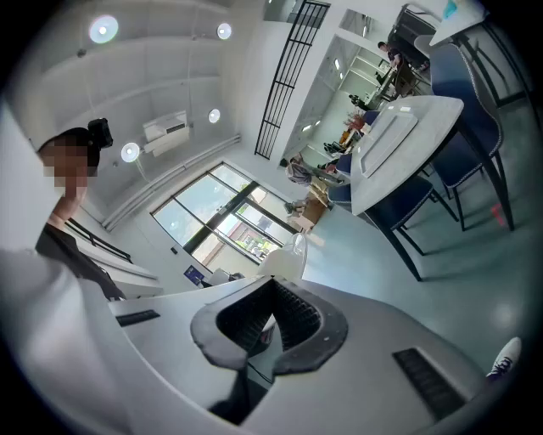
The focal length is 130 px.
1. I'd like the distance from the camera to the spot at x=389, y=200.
50.1cm.
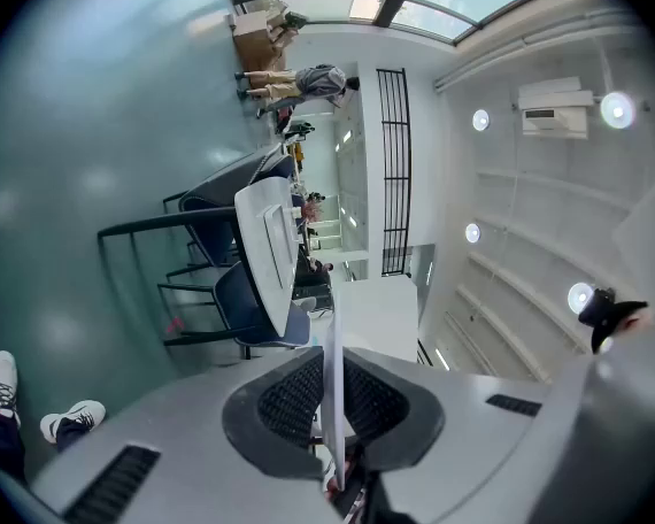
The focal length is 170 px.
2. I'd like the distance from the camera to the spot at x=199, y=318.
106.5cm.
